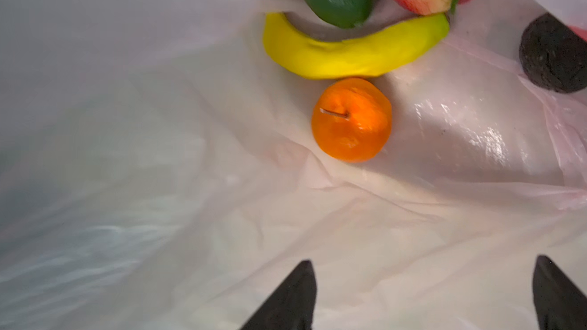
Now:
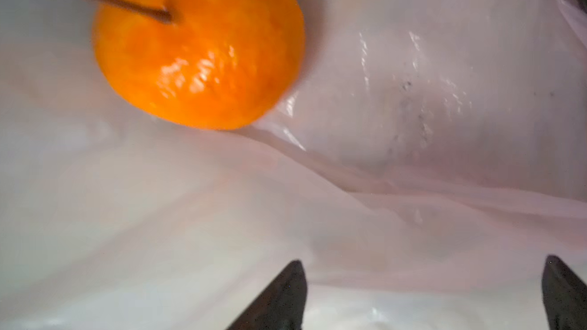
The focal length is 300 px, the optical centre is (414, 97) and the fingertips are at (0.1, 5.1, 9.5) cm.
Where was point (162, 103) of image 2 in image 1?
[342, 152]
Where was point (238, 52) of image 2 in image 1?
[372, 126]
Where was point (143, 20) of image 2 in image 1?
[336, 118]
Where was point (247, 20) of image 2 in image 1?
[374, 113]
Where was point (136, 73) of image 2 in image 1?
[333, 140]
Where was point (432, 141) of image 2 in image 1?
[459, 160]
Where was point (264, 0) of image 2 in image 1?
[379, 103]
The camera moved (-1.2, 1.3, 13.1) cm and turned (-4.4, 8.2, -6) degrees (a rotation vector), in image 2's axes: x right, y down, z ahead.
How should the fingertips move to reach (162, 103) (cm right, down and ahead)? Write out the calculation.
In image 1: (342, 152)
Lens distortion: small
Corrected for the turn = (342, 152) rotated by (4.4, -8.2, 6) degrees = (291, 120)
Parallax in x = 291 - 162 = 129 px
Pixels from centre = 291 - 414 = -123 px
Depth = (focal length × move right - pixels from centre × move ahead) / parallax = (300 × (-1.2) - (-123) × 13.1) / 129 = (-360 - (-1611.3)) / 129 = 1251.3 / 129 = 9.7 cm
Right of the camera = (x - centre x) × depth / focal length = (162 - 414) × 9.7 / 300 = -8.1 cm
Down from the camera = (y - centre y) × depth / focal length = (103 - 97) × 9.7 / 300 = 0.2 cm
From the fingertips = (right, down, depth) - fingertips = (-8.1, 0.2, 9.7) - (0.1, 5.1, 9.5) = (-8.2, -4.9, 0.2) cm
Between the fingers? no
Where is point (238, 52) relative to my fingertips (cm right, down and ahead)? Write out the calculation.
In image 1: (372, 126)
Lens distortion: small
Corrected for the turn = (372, 126) rotated by (4.4, -8.2, 6) degrees = (326, 96)
Parallax in x = 326 - 238 = 88 px
Pixels from centre = 326 - 414 = -88 px
Depth = (focal length × move right - pixels from centre × move ahead) / parallax = (300 × (-1.2) - (-88) × 13.1) / 88 = (-360 - (-1152.8)) / 88 = 792.8 / 88 = 9.0 cm
Right of the camera = (x - centre x) × depth / focal length = (238 - 414) × 9.0 / 300 = -5.3 cm
Down from the camera = (y - centre y) × depth / focal length = (52 - 97) × 9.0 / 300 = -1.4 cm
From the fingertips = (right, down, depth) - fingertips = (-5.3, -1.4, 9.0) - (0.1, 5.1, 9.5) = (-5.4, -6.5, -0.5) cm
Between the fingers? no
